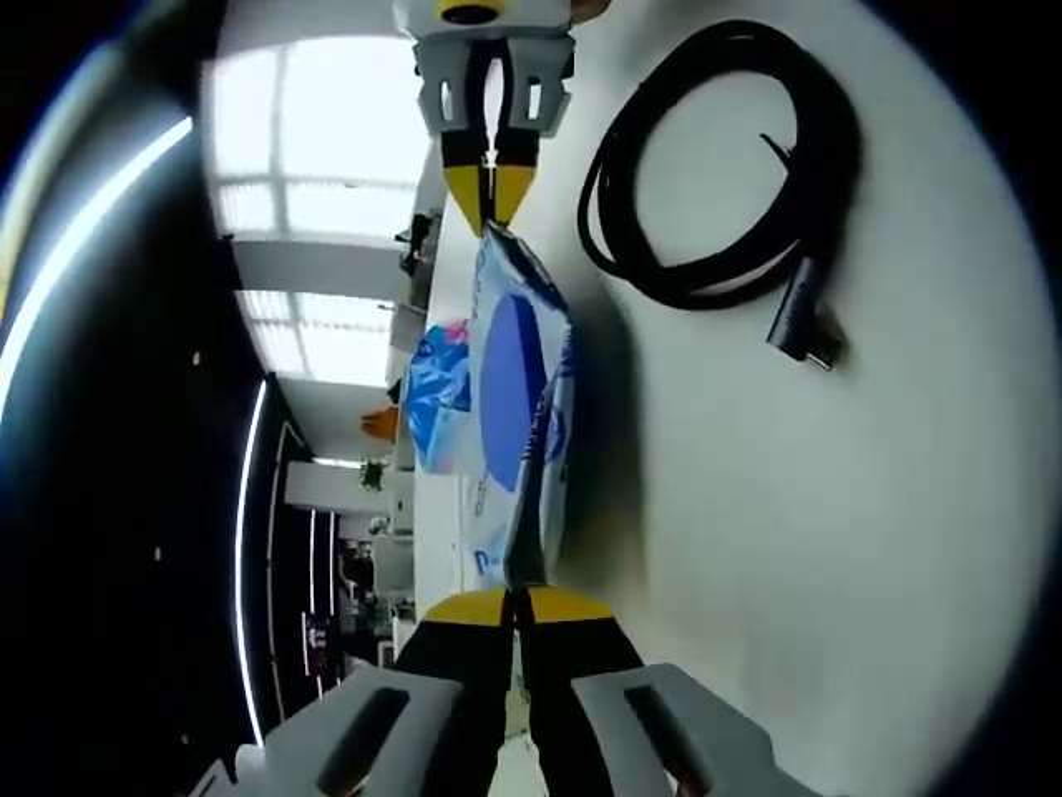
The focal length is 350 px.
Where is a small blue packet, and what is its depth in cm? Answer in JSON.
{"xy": [435, 396], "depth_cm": 29.7}
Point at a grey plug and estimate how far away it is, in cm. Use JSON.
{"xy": [800, 327], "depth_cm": 6.0}
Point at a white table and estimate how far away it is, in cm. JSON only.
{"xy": [780, 548], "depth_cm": 6.9}
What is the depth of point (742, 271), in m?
0.074
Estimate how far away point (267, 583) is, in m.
3.147
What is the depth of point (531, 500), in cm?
12.2
